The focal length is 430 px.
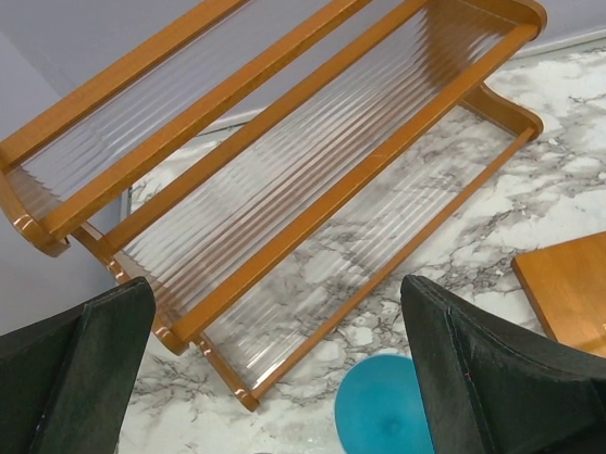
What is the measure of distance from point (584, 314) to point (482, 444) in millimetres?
424

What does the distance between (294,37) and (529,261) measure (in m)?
0.349

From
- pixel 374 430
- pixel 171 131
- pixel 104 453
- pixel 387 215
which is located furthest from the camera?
pixel 387 215

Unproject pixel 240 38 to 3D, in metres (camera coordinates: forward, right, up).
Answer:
(0.349, -0.051, 0.154)

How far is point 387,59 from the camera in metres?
0.584

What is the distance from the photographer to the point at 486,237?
1.674 ft

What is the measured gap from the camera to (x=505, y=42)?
0.440m

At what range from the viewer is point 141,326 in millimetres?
135

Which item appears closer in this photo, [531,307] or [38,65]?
[531,307]

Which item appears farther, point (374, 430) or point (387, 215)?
point (387, 215)

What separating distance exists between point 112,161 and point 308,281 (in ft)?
0.971

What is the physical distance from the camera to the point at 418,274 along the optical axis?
503 mm

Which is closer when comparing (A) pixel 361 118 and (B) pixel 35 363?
(B) pixel 35 363

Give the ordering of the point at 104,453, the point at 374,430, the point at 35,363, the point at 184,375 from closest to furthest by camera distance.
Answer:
the point at 35,363
the point at 104,453
the point at 374,430
the point at 184,375

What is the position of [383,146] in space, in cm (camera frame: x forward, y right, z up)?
(40.5, 7.6, 7.7)

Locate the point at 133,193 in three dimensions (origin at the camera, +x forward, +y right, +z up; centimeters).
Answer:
(64.7, -25.9, 5.1)

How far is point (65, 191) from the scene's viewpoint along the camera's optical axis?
0.979ft

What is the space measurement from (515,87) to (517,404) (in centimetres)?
64.5

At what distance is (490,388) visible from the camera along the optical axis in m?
0.085

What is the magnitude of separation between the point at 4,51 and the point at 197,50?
0.330m

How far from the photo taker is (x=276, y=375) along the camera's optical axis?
44.9 centimetres

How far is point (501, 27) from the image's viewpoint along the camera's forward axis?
47.4 centimetres

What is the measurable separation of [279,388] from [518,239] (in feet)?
1.070
